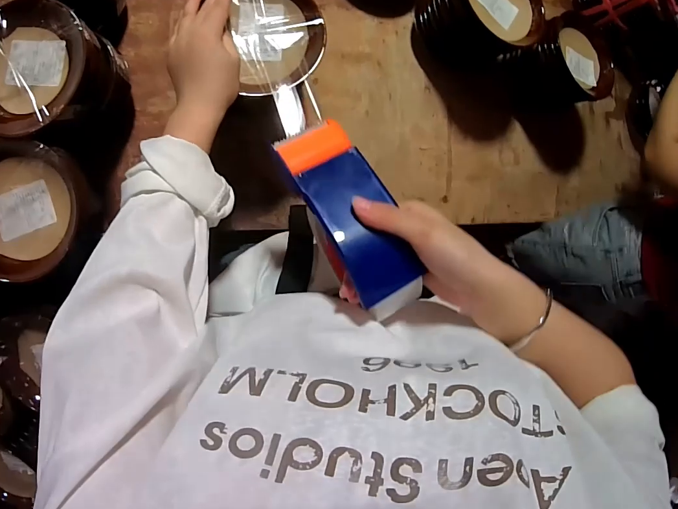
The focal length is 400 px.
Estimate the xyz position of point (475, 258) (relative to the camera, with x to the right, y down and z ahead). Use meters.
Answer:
(0.096, 0.004, 0.269)

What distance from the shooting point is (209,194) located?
0.309m

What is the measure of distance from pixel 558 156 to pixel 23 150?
0.883 metres

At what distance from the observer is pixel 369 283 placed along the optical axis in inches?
11.40

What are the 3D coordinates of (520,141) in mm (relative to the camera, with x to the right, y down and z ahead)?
(357, -205, 689)

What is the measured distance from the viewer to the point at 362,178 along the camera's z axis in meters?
0.298

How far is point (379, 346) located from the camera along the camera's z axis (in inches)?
11.43

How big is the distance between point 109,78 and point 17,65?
0.117 meters

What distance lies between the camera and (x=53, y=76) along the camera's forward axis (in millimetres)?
294

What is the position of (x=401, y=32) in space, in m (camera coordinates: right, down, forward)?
(0.117, -0.360, 0.583)

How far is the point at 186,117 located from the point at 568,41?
1.976 ft

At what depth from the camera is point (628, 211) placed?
597 mm

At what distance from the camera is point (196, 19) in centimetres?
31.9

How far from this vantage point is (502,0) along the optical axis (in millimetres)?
449

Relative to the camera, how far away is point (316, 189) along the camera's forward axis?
0.962 feet

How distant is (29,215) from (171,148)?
193 millimetres
